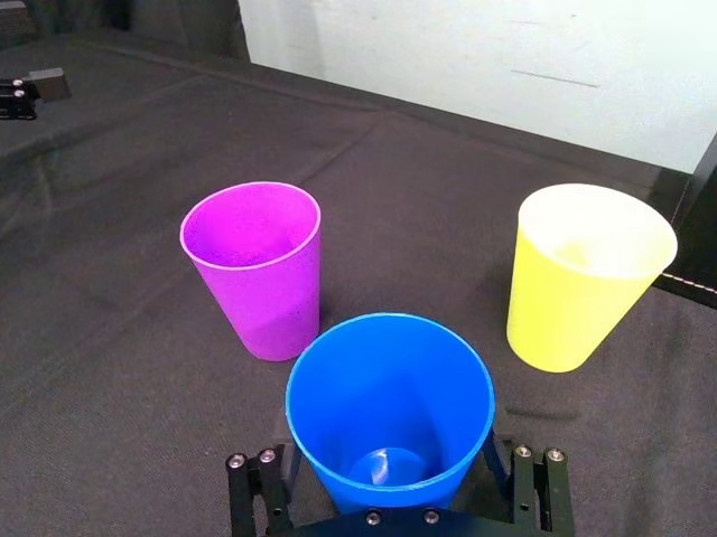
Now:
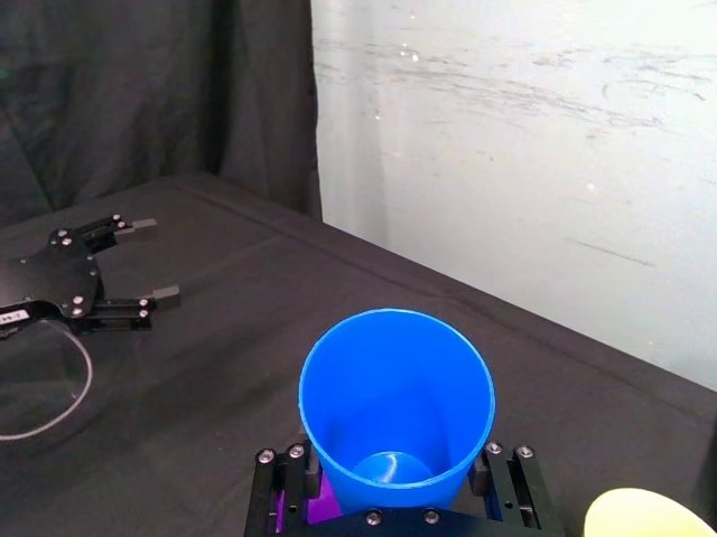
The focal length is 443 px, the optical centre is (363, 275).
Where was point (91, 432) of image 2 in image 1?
out of view
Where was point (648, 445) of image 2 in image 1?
hidden
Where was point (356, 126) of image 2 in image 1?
out of view
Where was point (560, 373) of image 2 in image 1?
[504, 161]
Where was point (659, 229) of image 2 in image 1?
[605, 41]
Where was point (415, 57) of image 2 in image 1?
out of view
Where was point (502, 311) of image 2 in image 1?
[444, 118]
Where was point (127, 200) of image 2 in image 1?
[17, 58]
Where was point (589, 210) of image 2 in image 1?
[534, 31]
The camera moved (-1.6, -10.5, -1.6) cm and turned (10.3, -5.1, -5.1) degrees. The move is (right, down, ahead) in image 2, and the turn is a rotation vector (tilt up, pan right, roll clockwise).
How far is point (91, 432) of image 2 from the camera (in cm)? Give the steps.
Same point in image 1: out of view, so can't triangulate
Depth ≈ 35.5 cm
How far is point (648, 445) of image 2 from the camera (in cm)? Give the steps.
Same point in image 1: hidden, so can't triangulate
Depth ≈ 33.2 cm
